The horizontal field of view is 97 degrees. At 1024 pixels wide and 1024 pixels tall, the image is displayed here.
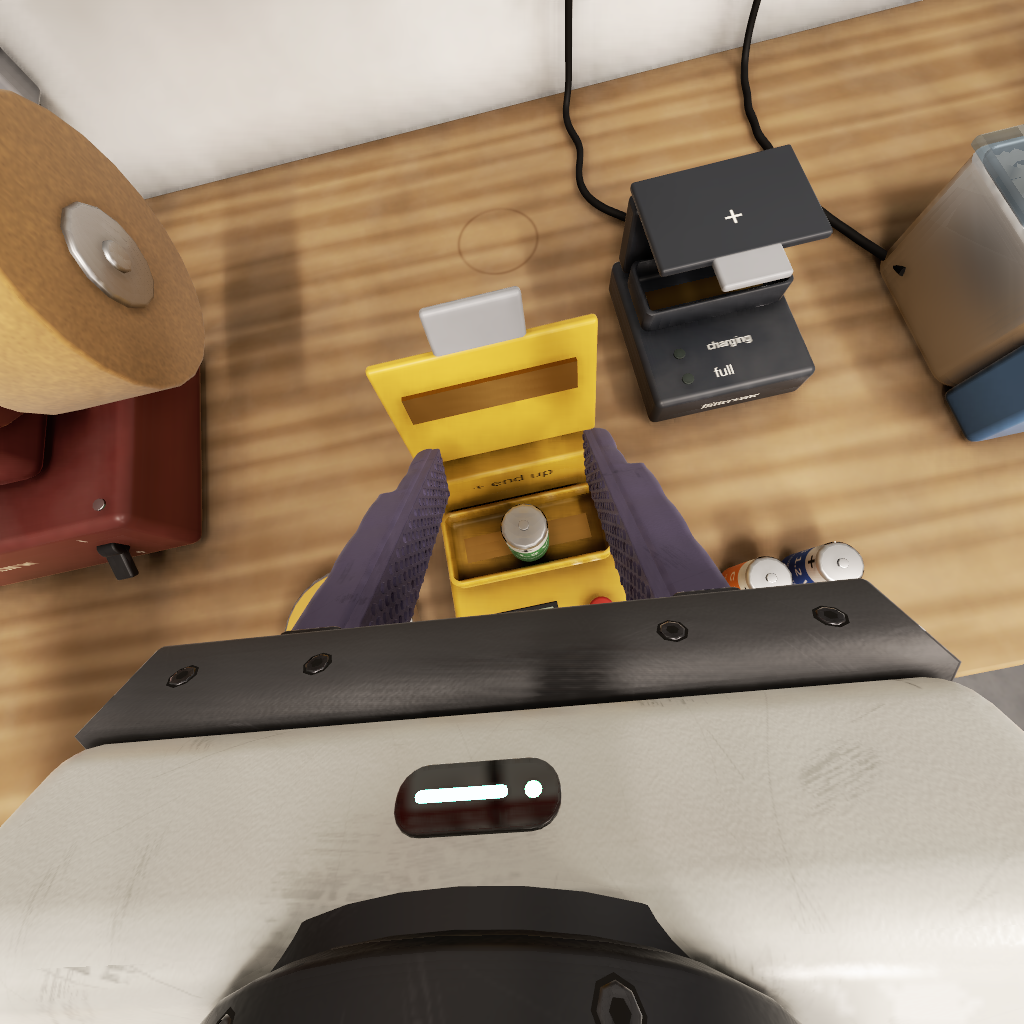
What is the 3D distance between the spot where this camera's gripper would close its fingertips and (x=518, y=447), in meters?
0.044

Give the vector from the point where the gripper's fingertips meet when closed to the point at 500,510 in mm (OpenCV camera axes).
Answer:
(-8, 22, 79)

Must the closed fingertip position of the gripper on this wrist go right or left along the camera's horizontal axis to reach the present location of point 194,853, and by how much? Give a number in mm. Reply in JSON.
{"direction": "left", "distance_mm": 36}

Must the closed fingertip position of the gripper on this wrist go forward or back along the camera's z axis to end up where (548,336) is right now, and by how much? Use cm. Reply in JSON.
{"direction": "back", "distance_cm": 2.1}

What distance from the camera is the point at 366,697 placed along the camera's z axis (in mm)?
67

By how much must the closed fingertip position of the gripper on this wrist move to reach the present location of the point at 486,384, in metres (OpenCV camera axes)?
(-0.012, -0.034, -0.007)

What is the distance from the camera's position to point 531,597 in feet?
0.915

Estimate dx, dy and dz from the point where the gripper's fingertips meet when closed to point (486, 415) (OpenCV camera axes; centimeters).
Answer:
(-1.3, -2.5, 1.3)

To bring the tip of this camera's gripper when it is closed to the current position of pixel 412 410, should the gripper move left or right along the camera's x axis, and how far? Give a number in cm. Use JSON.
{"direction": "left", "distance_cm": 4.7}

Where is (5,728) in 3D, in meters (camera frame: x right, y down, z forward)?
(-0.363, 0.155, 0.321)

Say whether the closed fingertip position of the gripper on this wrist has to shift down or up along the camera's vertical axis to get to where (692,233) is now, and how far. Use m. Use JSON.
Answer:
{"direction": "up", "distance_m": 0.142}

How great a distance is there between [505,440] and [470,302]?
0.082 m

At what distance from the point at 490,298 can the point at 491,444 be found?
0.084 metres

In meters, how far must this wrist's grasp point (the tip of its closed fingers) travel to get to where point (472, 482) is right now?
0.052

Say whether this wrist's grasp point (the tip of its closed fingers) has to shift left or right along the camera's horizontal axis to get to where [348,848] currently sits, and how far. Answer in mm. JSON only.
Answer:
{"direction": "left", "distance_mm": 19}

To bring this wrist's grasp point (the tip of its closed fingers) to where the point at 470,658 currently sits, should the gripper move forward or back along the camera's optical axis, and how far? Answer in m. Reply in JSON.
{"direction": "back", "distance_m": 0.136}

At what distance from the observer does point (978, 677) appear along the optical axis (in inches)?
40.66

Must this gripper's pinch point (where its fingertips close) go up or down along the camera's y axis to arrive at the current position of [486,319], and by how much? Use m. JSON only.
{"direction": "up", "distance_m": 0.053}

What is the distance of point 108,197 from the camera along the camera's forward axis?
0.215 meters

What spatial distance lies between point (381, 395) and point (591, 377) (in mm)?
97
